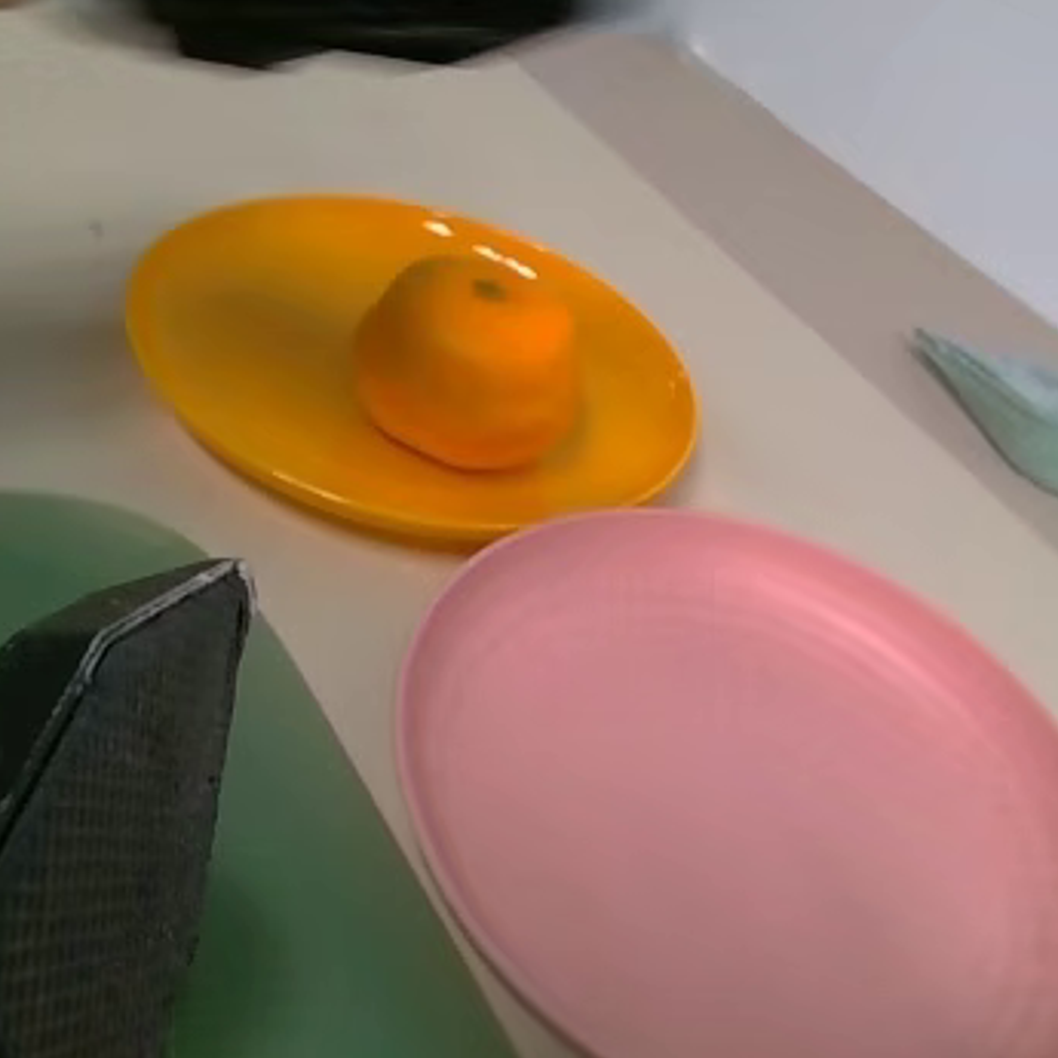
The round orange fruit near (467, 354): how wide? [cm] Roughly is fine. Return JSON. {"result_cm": 7}
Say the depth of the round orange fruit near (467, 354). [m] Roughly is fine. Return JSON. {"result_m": 0.37}
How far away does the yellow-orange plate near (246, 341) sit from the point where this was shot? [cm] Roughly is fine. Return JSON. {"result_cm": 41}
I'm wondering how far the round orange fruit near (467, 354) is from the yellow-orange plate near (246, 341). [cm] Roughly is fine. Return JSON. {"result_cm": 9}
